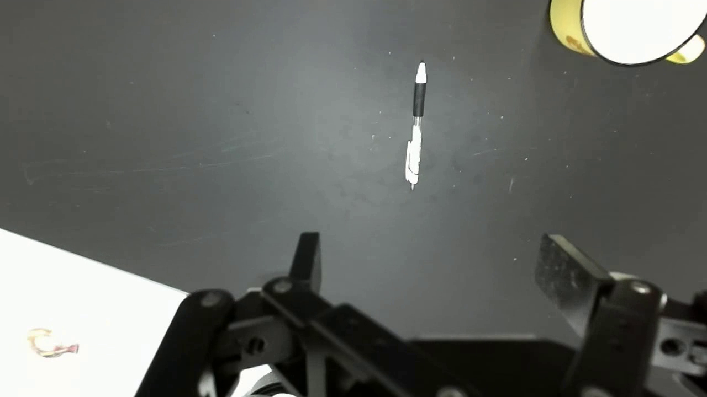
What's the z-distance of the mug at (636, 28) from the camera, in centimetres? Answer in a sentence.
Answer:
From where the picture was taken, the mug at (636, 28) is about 31 centimetres away.
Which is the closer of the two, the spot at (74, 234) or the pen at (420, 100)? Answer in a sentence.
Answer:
For the spot at (74, 234) versus the pen at (420, 100), closer to the camera is the pen at (420, 100).
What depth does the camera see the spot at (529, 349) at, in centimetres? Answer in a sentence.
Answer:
The distance from the camera to the spot at (529, 349) is 9 centimetres.
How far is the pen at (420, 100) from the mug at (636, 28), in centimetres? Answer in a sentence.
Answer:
The mug at (636, 28) lies at a distance from the pen at (420, 100) of about 19 centimetres.
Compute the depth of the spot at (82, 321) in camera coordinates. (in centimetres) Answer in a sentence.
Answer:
The depth of the spot at (82, 321) is 60 centimetres.
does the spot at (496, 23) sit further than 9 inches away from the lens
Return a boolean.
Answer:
True
